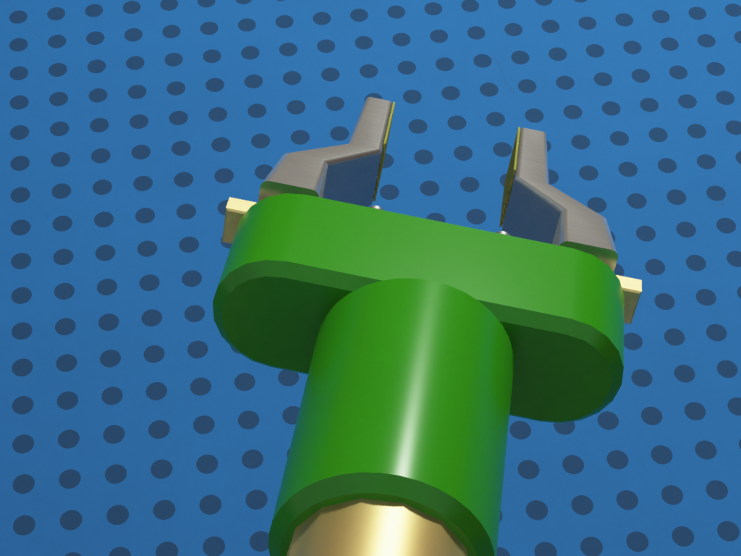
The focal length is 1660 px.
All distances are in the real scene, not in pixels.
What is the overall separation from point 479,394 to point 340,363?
0.033 m

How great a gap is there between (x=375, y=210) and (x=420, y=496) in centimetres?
10.7

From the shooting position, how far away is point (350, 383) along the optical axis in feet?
1.218

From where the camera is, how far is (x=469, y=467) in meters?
0.357

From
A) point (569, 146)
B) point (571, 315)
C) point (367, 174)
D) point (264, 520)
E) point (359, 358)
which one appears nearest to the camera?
point (359, 358)

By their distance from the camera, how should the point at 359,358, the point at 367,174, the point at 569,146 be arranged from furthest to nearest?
1. the point at 569,146
2. the point at 367,174
3. the point at 359,358

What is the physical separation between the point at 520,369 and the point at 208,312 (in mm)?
405

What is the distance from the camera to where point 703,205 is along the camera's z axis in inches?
33.22

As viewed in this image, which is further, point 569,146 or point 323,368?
point 569,146

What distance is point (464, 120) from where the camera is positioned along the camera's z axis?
2.868 ft

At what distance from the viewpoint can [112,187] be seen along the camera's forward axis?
84.6 cm

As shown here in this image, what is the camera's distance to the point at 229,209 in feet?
1.447

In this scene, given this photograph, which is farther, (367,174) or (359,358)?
(367,174)

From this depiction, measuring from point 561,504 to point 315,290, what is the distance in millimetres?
366

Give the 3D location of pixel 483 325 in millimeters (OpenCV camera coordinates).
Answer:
(27, 11, 395)

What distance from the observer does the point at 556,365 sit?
1.354 ft

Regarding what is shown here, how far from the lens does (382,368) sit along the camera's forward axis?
1.220 feet

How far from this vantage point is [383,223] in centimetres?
42.6

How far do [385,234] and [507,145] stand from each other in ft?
1.480

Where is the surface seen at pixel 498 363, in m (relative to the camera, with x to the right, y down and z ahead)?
(0.030, 0.020, 0.392)

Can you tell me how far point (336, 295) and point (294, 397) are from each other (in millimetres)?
373

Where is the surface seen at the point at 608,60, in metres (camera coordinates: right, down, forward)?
(0.129, -0.118, 0.900)

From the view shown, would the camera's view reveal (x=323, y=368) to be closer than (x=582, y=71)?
Yes
